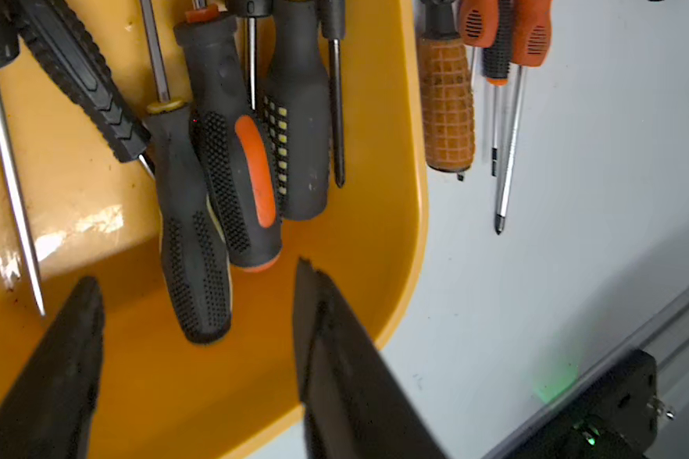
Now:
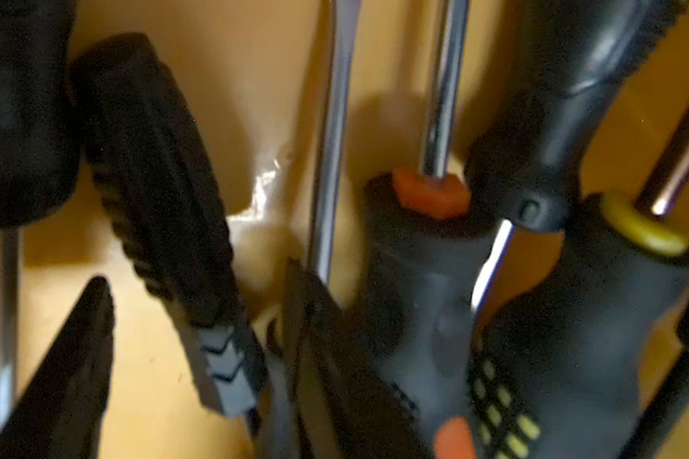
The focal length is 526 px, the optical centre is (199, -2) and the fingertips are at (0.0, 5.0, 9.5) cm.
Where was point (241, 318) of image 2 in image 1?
[127, 105]
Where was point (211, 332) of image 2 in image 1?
[111, 113]
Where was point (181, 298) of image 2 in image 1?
[88, 96]
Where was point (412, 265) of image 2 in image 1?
[197, 44]
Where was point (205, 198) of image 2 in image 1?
[85, 42]
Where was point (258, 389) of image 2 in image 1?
[146, 141]
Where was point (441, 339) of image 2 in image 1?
[223, 79]
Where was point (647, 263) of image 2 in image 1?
[298, 4]
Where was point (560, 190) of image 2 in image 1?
out of view
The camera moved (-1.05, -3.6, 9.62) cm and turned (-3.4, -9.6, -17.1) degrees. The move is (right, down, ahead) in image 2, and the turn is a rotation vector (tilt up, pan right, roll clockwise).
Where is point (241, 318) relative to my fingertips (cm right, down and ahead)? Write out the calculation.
Same point in image 1: (127, 105)
Lens distortion: small
With the camera's turn undone = (127, 105) rotated by (3.4, 9.6, 17.1) degrees = (192, 60)
Disparity in y = 60 - 318 = -258 px
Pixels from centre = 60 - (-2) = 62 px
Depth = (focal length × move down - pixels from centre × move ahead) / disparity = (526 × (-3.6) - 62 × 9.62) / (-258) = (-1893.6 - 596.44) / (-258) = -2490.04 / (-258) = 9.7 cm
Right of the camera ≈ 0.8 cm
Down from the camera ≈ 5.5 cm
Offset = (right, down, depth) - fingertips = (0.8, 5.5, 9.7) - (0.0, 5.0, 9.5) = (0.8, 0.5, 0.2) cm
Between the fingers? yes
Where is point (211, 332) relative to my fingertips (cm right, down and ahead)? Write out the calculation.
Same point in image 1: (111, 113)
Lens distortion: small
With the camera's turn undone = (111, 113) rotated by (3.4, 9.6, 17.1) degrees = (175, 62)
Disparity in y = 62 - 332 = -270 px
Pixels from centre = 62 - (-2) = 64 px
Depth = (focal length × move down - pixels from centre × move ahead) / disparity = (526 × (-3.6) - 64 × 9.62) / (-270) = (-1893.6 - 615.68) / (-270) = -2509.28 / (-270) = 9.3 cm
Right of the camera ≈ 0.2 cm
Down from the camera ≈ 5.5 cm
Offset = (right, down, depth) - fingertips = (0.2, 5.5, 9.3) - (0.0, 5.0, 9.5) = (0.2, 0.5, -0.2) cm
Between the fingers? yes
